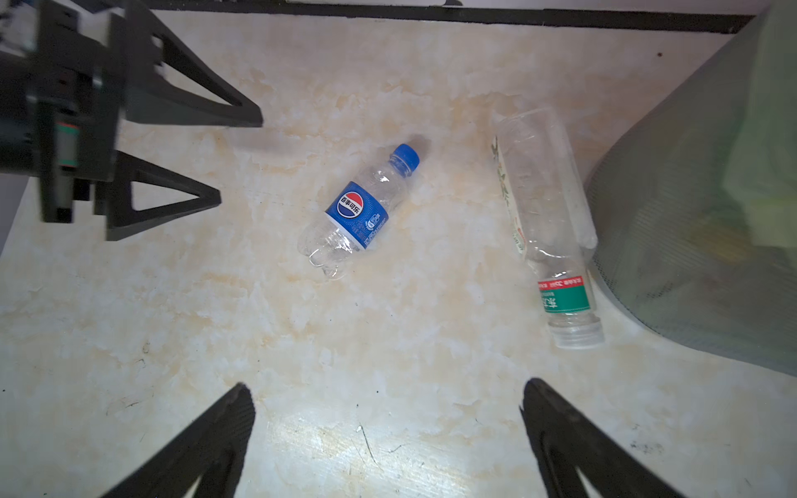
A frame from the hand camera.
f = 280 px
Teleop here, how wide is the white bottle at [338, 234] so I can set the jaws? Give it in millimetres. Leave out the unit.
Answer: 53
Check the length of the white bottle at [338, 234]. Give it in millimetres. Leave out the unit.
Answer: 165
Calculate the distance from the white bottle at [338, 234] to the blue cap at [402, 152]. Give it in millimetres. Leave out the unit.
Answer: 107
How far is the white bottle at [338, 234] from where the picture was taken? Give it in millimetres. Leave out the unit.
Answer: 296
